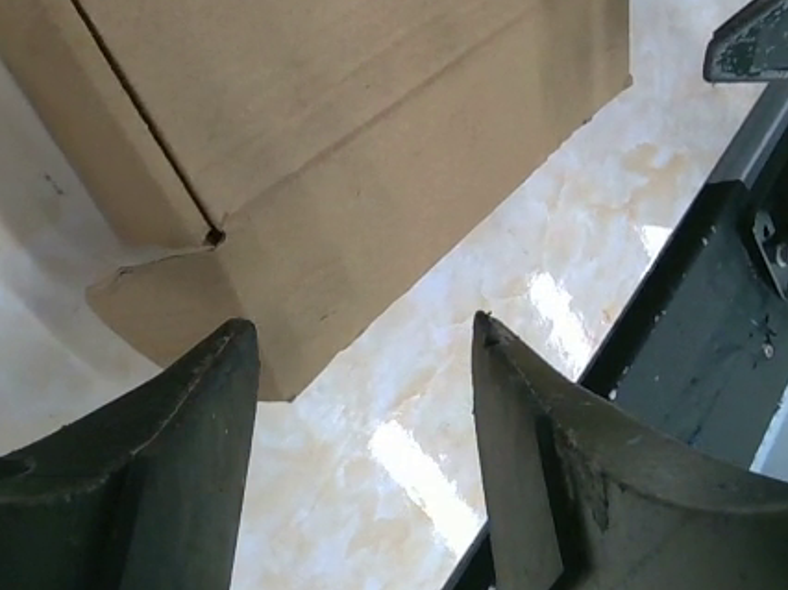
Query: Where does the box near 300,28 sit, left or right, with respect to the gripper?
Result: left
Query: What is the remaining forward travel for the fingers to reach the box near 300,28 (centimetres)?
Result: 6
